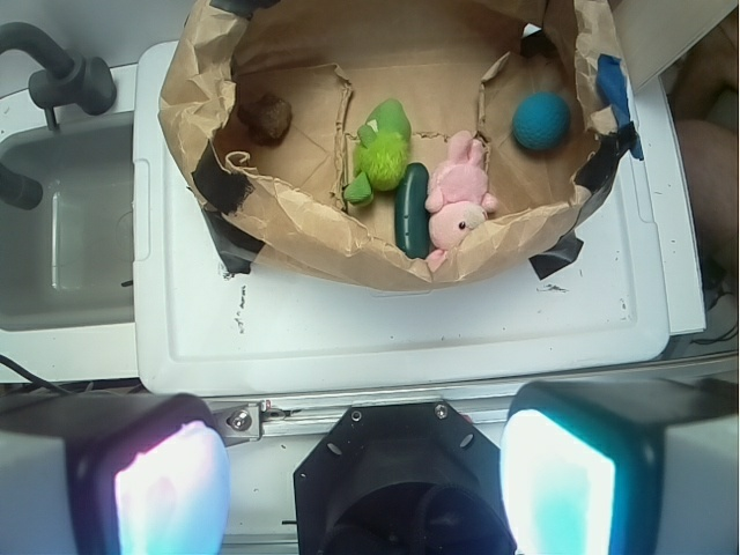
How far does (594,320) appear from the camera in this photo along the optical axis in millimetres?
277

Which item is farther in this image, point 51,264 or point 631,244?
point 51,264

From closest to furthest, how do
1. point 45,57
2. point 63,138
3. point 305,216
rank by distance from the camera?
point 305,216 → point 45,57 → point 63,138

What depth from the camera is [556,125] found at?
0.843 feet

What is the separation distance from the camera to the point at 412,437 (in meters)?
0.251

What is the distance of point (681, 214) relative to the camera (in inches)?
11.08

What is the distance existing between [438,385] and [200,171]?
21.1cm

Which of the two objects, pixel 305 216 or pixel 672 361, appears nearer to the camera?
pixel 305 216

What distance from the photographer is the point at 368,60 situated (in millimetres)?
300

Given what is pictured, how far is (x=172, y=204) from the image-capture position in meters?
0.299

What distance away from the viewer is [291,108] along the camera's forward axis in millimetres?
298

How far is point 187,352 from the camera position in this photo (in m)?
0.288

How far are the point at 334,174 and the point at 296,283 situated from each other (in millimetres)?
88

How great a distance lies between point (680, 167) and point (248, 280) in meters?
0.356

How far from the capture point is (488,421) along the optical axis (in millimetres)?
273

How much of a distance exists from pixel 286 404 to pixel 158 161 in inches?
8.59

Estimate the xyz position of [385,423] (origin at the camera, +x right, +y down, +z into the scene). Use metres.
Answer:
(0.023, 0.097, 0.262)

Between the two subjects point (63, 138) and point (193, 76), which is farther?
point (63, 138)

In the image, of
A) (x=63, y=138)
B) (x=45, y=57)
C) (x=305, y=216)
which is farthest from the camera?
(x=63, y=138)

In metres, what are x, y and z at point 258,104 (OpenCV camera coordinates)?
(-0.068, -0.131, 0.275)

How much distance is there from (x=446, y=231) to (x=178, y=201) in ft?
0.682

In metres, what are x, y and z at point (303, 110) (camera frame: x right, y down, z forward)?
(-0.038, -0.136, 0.297)

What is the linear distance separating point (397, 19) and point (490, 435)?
1.055 ft
